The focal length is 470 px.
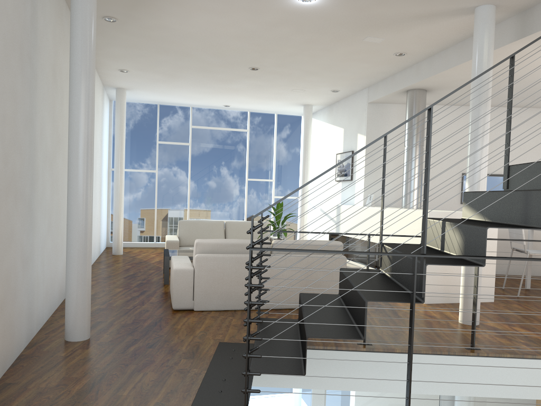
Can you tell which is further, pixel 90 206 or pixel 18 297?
pixel 90 206

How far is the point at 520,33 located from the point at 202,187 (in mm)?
5562

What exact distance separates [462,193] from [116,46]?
4.56 meters

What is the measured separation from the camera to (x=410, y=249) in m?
2.56

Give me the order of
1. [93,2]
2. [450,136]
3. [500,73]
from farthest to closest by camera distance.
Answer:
[450,136]
[500,73]
[93,2]

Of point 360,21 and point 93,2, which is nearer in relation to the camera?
point 93,2

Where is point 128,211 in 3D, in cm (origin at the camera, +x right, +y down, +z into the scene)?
(-238, -7, 783)

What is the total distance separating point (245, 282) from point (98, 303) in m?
1.22

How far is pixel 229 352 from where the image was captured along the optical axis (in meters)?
2.77

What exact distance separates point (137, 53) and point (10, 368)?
363cm

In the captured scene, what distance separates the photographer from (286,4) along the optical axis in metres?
3.60

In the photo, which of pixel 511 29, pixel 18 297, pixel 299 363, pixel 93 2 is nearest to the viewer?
pixel 299 363

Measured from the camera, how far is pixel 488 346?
10.0ft

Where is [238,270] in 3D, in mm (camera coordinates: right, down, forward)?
(-261, 442, 3756)

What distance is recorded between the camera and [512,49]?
384 cm

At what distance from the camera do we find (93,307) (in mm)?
3712

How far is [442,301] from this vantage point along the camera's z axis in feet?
14.1

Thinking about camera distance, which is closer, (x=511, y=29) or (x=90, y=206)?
(x=90, y=206)

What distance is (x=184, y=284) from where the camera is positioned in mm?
3677

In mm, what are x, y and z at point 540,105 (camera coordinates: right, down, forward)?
(3421, -1392, 5941)

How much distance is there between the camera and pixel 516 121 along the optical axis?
6.12 m

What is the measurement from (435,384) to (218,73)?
4288 mm

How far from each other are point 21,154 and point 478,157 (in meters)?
3.08
